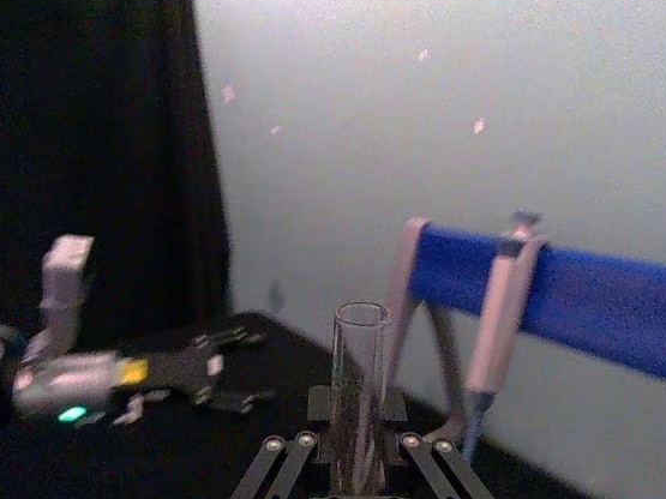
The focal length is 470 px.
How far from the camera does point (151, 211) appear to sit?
1.055m

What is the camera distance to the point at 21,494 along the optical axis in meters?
0.500

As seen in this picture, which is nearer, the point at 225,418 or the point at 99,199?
the point at 225,418

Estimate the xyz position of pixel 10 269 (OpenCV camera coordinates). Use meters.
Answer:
(-0.645, 0.040, 0.936)

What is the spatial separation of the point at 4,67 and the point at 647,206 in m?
1.054

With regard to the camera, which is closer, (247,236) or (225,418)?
(225,418)

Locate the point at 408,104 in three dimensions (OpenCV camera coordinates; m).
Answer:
(0.094, -0.179, 0.584)

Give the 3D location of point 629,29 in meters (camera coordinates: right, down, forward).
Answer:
(0.238, -0.177, 0.377)

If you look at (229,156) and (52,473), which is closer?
(52,473)

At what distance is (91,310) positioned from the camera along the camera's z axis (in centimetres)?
101.4

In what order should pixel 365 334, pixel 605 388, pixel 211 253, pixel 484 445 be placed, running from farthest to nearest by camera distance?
pixel 211 253 > pixel 484 445 > pixel 605 388 > pixel 365 334

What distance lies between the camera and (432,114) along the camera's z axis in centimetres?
55.7

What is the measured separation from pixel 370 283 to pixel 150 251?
59.3 centimetres

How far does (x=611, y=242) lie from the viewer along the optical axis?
1.363ft

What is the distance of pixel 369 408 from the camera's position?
0.458 feet

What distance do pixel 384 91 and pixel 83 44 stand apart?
0.687 meters

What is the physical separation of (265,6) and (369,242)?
0.457 m

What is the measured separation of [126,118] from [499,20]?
810mm

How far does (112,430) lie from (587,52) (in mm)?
680

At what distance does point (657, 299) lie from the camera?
0.287m

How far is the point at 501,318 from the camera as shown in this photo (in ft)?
1.122

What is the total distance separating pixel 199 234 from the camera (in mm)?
1065

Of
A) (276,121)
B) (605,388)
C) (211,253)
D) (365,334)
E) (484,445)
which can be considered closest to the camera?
(365,334)
